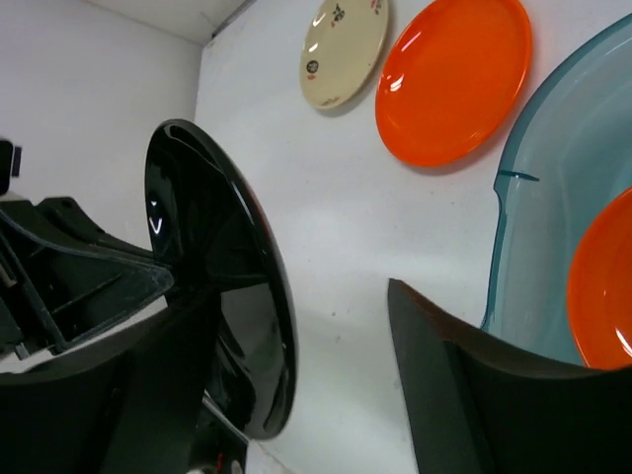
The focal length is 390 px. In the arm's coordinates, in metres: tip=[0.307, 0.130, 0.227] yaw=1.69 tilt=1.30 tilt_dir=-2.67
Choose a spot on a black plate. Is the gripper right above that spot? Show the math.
Black plate: pixel (198, 182)
Spot straight below the gripper: (537, 310)
Offset right in the image ~ -0.056 m
Offset up in the image ~ 0.059 m
Image right, in the arm's axes = (cos(yaw), sin(yaw)) = (cos(1.69), sin(1.69)) = (-0.119, 0.993)
Image up, in the arm's axes = (-sin(yaw), cos(yaw)) = (-0.993, -0.119)
Move = offset right * image right + offset up * image up = -0.056 * (-0.119, 0.993) + 0.059 * (-0.993, -0.119) = (-0.052, -0.063) m
Goal = tip + move = (0.307, 0.130) + (-0.052, -0.063) = (0.255, 0.067) m
Distance to move = sqrt((-0.052)**2 + (-0.063)**2) = 0.082 m
Lined up (within 0.02 m)? 0.082 >= 0.02, so no
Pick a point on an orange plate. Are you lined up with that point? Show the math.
Orange plate: pixel (457, 66)
Spot straight below the gripper: (537, 310)
Offset right in the image ~ -0.026 m
Offset up in the image ~ 0.208 m
Image right, in the arm's axes = (cos(yaw), sin(yaw)) = (cos(1.69), sin(1.69)) = (-0.119, 0.993)
Image up, in the arm's axes = (-sin(yaw), cos(yaw)) = (-0.993, -0.119)
Move = offset right * image right + offset up * image up = -0.026 * (-0.119, 0.993) + 0.208 * (-0.993, -0.119) = (-0.203, -0.051) m
Goal = tip + move = (0.307, 0.130) + (-0.203, -0.051) = (0.104, 0.079) m
Distance to move = sqrt((-0.203)**2 + (-0.051)**2) = 0.209 m
Lined up (within 0.02 m)? 0.209 >= 0.02, so no
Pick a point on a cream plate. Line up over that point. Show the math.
Cream plate: pixel (348, 29)
Spot straight below the gripper: (537, 310)
Offset right in the image ~ -0.151 m
Offset up in the image ~ 0.336 m
Image right, in the arm's axes = (cos(yaw), sin(yaw)) = (cos(1.69), sin(1.69)) = (-0.119, 0.993)
Image up, in the arm's axes = (-sin(yaw), cos(yaw)) = (-0.993, -0.119)
Move = offset right * image right + offset up * image up = -0.151 * (-0.119, 0.993) + 0.336 * (-0.993, -0.119) = (-0.316, -0.190) m
Goal = tip + move = (0.307, 0.130) + (-0.316, -0.190) = (-0.009, -0.060) m
Distance to move = sqrt((-0.316)**2 + (-0.190)**2) = 0.369 m
Lined up before the move (within 0.02 m)? 0.369 >= 0.02, so no
